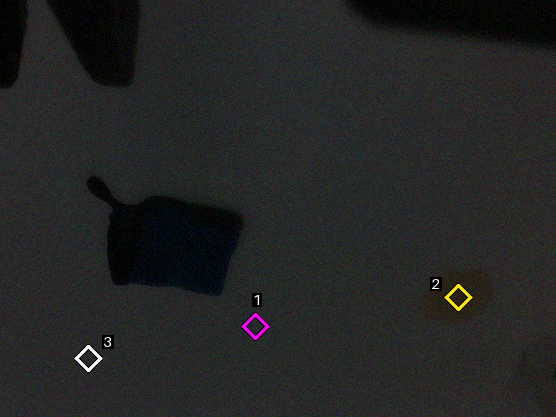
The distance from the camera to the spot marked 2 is 622 mm.
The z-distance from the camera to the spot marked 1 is 648 mm.
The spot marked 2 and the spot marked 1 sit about 227 mm from each other.
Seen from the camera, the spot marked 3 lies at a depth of 676 mm.
